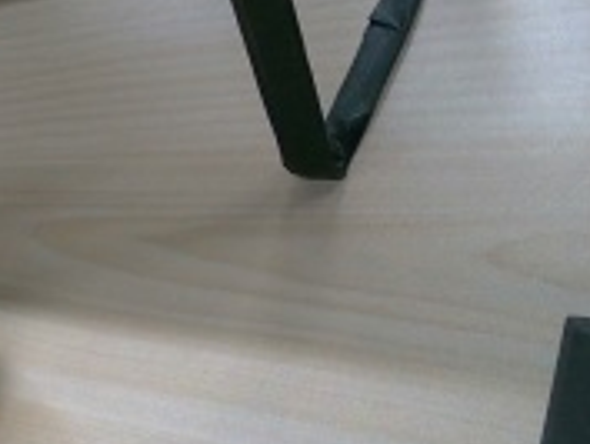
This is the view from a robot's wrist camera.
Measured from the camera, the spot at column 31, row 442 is 18.0 cm away.
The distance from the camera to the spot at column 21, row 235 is 24.3 cm.
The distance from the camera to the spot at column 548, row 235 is 19.0 cm.
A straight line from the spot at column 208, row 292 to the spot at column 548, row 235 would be 8.6 cm long.
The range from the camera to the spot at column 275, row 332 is 18.8 cm.
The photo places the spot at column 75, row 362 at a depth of 19.6 cm.
